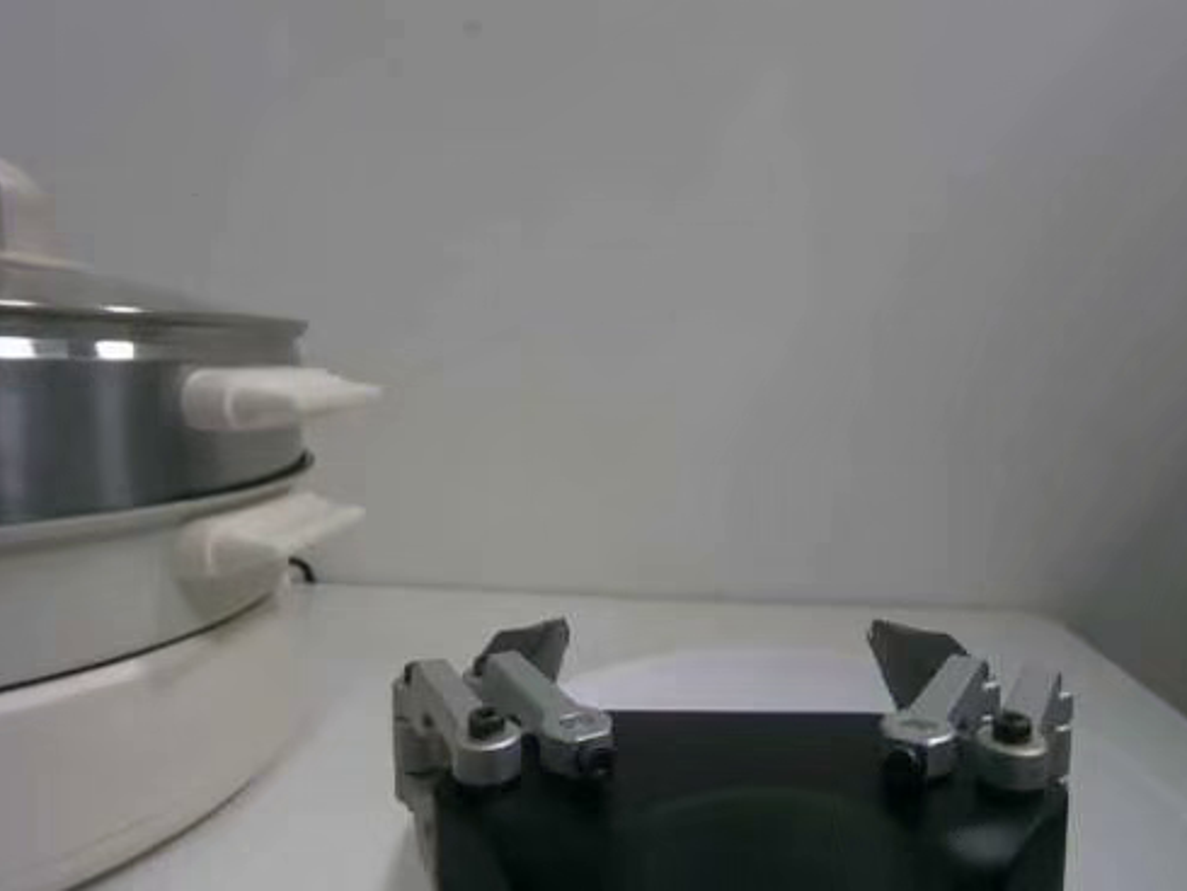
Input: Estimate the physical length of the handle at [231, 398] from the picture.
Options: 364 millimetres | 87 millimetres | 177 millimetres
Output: 87 millimetres
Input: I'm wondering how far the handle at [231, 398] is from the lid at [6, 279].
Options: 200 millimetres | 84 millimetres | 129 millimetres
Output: 84 millimetres
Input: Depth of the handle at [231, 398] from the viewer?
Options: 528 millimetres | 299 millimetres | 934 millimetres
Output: 299 millimetres
